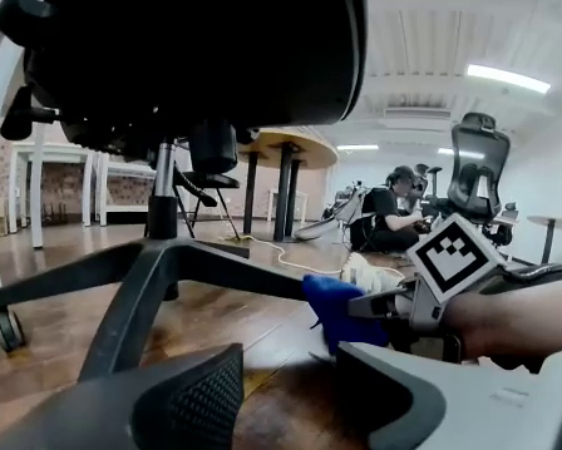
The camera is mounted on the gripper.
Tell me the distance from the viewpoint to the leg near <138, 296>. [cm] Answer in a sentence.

It's 15.8 cm away.

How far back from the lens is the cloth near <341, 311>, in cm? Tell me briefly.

24.7 cm, roughly.

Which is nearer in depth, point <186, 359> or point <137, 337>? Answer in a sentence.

Point <186, 359> is closer.

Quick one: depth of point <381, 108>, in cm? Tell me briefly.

Around 371.3 cm.

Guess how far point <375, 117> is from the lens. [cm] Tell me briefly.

Looks like 407.6 cm.

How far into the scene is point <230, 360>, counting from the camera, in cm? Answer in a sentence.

Its depth is about 7.1 cm.

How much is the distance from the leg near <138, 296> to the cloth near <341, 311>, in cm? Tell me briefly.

25.7 cm

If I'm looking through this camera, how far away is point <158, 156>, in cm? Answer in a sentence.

I'd estimate 28.4 cm.

